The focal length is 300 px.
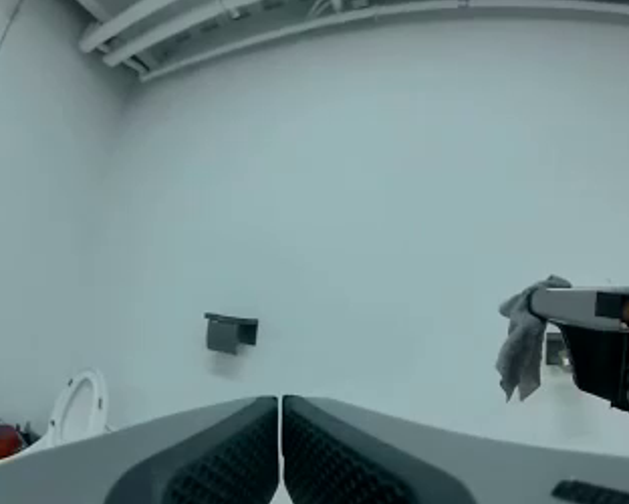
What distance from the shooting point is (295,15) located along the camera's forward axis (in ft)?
5.172

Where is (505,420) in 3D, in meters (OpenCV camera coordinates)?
(0.631, 0.544, 0.855)

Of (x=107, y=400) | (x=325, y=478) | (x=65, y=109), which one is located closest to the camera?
(x=325, y=478)

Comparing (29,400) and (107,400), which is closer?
(107,400)

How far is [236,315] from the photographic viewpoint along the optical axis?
47.47 inches

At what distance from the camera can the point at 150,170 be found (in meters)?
1.574

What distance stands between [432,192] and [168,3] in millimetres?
1617

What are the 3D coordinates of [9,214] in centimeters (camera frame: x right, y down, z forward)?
(-156.0, -19.4, 111.6)

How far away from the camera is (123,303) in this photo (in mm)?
1402

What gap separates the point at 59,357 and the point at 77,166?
3.788 ft

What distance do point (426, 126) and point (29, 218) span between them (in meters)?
2.007

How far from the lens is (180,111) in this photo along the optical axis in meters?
1.622

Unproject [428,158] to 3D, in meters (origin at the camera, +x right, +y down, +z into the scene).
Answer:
(0.448, -0.363, 1.141)

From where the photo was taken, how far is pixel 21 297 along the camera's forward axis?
116.7cm

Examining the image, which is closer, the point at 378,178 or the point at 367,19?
the point at 378,178

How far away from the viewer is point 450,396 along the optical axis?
36.45 inches

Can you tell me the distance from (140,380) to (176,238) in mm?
722

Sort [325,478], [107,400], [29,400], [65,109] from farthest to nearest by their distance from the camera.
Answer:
[65,109] > [29,400] > [107,400] > [325,478]

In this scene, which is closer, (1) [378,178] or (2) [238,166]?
(1) [378,178]

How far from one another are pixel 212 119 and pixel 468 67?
4.251 feet

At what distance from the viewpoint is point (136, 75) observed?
1.883 metres

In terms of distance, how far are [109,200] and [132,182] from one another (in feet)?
0.683

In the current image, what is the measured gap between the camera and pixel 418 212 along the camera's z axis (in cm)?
110.5
